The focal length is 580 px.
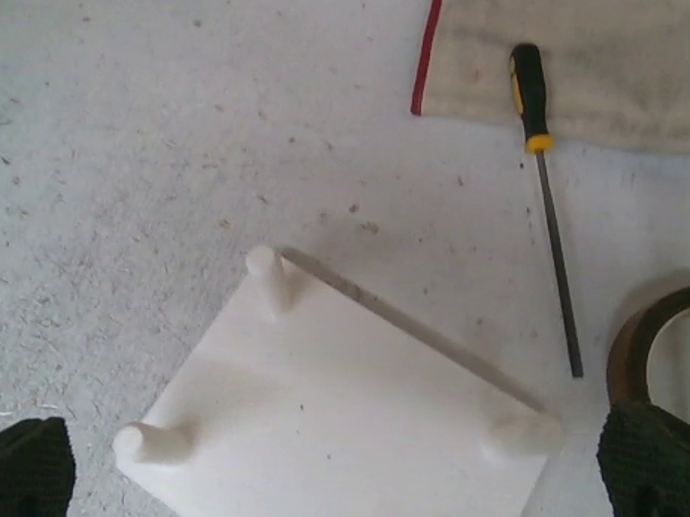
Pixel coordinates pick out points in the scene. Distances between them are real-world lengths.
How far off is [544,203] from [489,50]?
0.094 metres

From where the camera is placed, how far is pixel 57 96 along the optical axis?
327mm

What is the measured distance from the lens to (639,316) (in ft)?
0.917

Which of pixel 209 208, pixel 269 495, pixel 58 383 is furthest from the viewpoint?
pixel 209 208

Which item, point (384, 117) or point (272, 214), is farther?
point (384, 117)

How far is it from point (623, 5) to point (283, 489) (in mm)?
330

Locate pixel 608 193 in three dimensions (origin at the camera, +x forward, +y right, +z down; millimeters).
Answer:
(317, 142, -35)

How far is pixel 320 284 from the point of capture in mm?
289

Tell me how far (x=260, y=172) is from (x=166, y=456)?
0.153m

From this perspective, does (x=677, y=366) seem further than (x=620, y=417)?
Yes

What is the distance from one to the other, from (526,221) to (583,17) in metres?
0.135

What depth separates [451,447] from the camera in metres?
0.260

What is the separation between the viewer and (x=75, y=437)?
0.870 feet

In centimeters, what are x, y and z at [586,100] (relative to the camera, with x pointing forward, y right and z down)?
(31.6, 13.1, -8.5)

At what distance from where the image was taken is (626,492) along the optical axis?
90 mm

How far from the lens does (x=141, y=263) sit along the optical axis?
0.294m

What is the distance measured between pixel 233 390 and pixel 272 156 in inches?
5.04

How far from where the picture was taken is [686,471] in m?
0.075

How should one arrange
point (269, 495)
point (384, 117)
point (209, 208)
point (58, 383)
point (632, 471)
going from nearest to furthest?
1. point (632, 471)
2. point (269, 495)
3. point (58, 383)
4. point (209, 208)
5. point (384, 117)

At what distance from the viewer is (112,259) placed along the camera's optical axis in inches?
11.59

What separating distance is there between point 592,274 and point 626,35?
0.475ft

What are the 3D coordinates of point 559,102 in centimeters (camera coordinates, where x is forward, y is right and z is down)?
(31.6, 11.6, -8.5)

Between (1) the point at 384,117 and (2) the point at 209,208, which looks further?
(1) the point at 384,117
